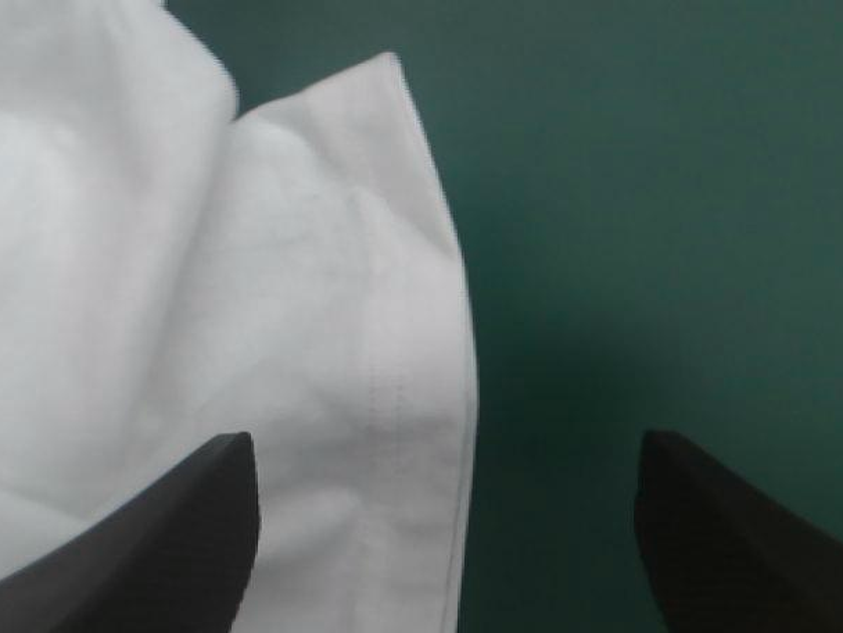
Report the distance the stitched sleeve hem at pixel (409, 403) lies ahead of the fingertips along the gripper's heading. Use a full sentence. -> Along the tool axis, the stitched sleeve hem at pixel (409, 403) sits beyond the tool tip by 1.6 in.
